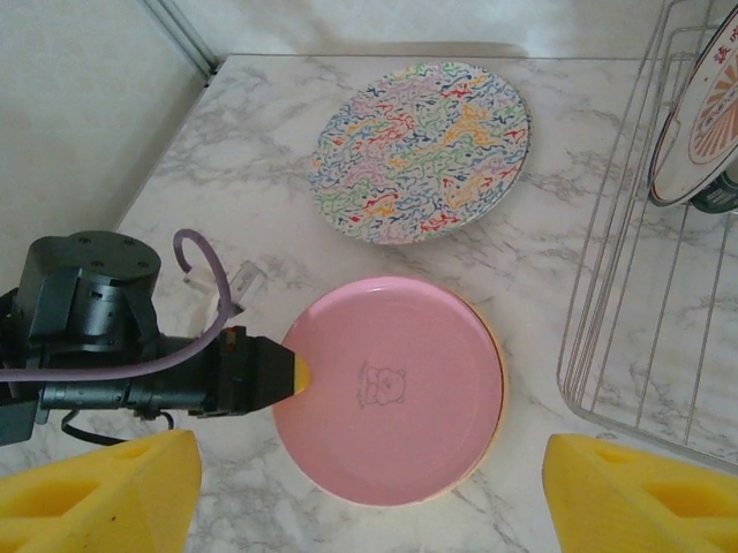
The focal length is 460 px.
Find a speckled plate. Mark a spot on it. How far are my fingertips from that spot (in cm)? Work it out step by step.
Where the fingertips would meet: at (371, 455), depth ≈ 9.3 cm
Speckled plate: at (421, 151), depth ≈ 51.3 cm
Ahead = object depth - fingertip depth = 51.3 - 9.3 = 42.0 cm
Right of the fingertips ≈ 5.9 cm
Down from the fingertips ≈ -18.2 cm
Total distance = sqrt(ahead^2 + right^2 + down^2) = sqrt(42.0^2 + 5.9^2 + (-18.2)^2) = 46.2 cm
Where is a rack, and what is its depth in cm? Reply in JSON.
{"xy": [611, 289], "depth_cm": 39.4}
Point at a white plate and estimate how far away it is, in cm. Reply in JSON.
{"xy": [703, 115], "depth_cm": 36.6}
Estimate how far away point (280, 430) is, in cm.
39.5
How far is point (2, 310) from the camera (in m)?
0.286
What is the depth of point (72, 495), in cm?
7.2
